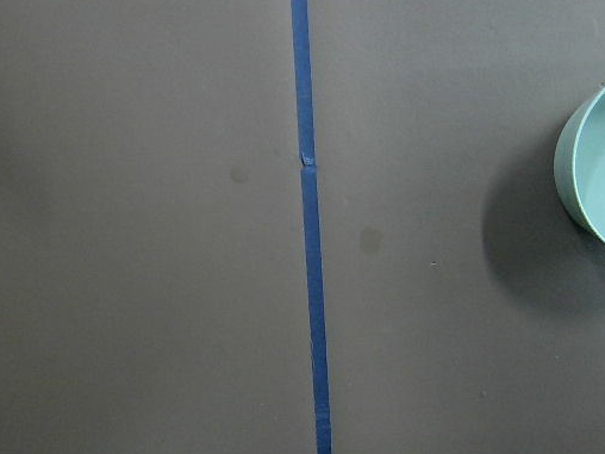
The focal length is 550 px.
How far into the scene is the spot at column 335, row 151, counting from the camera? I need it in millimeters.

344 mm

From where this photo was taken, how far away is the spot at column 334, row 10? I need it in millimeters.

337 mm

Tell me how far into the scene the spot at column 499, row 10 sits, measured from the camera. I need it in millimeters.

342 mm

How far is the spot at column 300, row 393 from me, looking through this camera? I need it in millimeters.

356 mm

does the spot at column 603, row 313 sit further than 900 mm away from the lens
Return a boolean.

false

